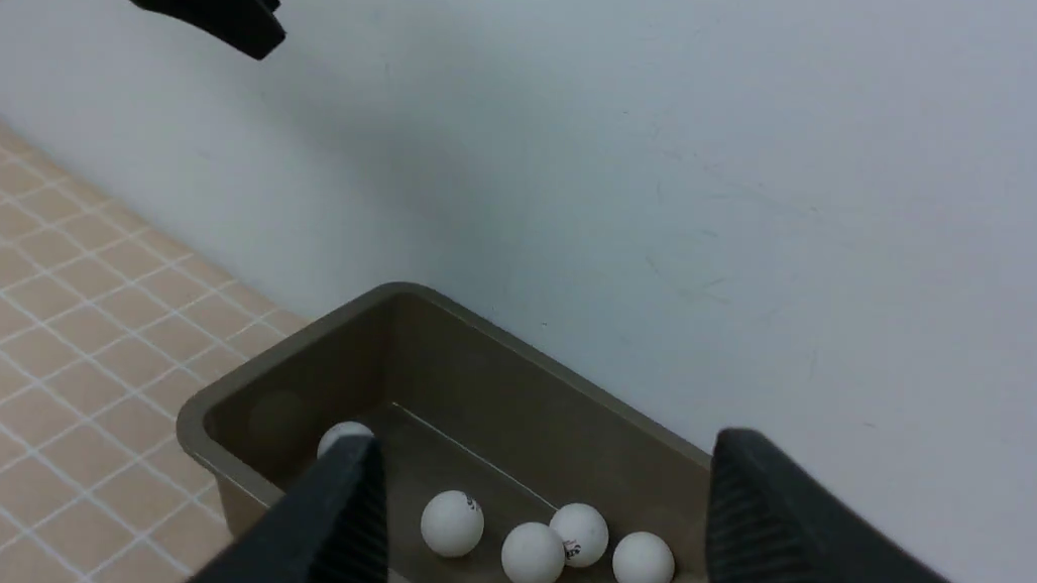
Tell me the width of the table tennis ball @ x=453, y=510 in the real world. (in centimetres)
4.0
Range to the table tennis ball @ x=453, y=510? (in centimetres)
58.5
